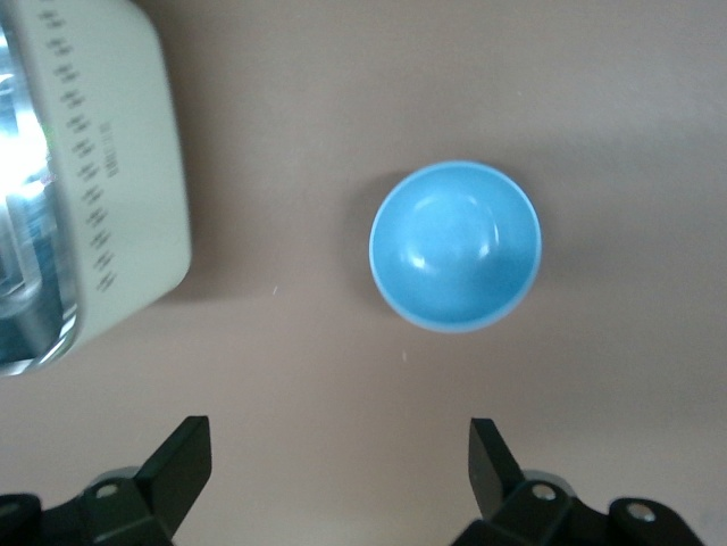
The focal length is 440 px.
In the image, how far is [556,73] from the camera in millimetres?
363

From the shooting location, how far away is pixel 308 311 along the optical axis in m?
0.42

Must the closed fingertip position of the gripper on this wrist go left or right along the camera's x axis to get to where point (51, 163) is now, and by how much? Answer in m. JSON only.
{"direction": "left", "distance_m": 0.153}

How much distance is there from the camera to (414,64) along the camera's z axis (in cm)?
36.5

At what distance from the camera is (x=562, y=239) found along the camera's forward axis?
399 mm

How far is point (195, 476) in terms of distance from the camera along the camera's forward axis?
0.454 ft

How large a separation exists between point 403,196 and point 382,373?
18.1 cm

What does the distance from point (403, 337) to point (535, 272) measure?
0.457 ft

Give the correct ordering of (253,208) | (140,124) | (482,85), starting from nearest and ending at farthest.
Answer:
1. (140,124)
2. (482,85)
3. (253,208)

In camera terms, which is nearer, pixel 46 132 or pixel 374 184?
pixel 46 132

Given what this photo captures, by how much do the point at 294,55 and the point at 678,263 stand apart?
388mm

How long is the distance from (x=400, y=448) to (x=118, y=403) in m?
0.30

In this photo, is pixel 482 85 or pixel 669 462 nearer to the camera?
pixel 482 85

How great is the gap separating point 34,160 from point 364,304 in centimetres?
27.2

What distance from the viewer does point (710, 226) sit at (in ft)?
1.28

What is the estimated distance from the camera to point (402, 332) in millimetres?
427

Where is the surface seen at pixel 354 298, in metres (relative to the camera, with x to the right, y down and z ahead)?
(-0.011, 0.020, 0.419)

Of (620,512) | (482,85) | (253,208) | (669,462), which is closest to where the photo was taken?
(620,512)

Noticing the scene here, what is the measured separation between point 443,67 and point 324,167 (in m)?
0.13

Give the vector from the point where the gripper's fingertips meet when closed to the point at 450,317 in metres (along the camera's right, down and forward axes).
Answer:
(0.081, -0.028, 0.212)

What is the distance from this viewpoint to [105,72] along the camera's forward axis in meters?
0.27

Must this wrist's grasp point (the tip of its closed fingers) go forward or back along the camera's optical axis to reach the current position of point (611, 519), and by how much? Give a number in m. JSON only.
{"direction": "back", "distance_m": 0.068}

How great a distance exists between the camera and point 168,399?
1.483 ft

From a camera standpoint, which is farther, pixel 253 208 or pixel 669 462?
pixel 669 462

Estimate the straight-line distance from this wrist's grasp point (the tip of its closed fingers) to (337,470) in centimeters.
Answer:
33.5

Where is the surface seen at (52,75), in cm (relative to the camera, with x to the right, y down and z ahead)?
(-16.4, -10.6, 22.8)

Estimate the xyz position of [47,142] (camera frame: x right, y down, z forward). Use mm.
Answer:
(-164, -69, 224)
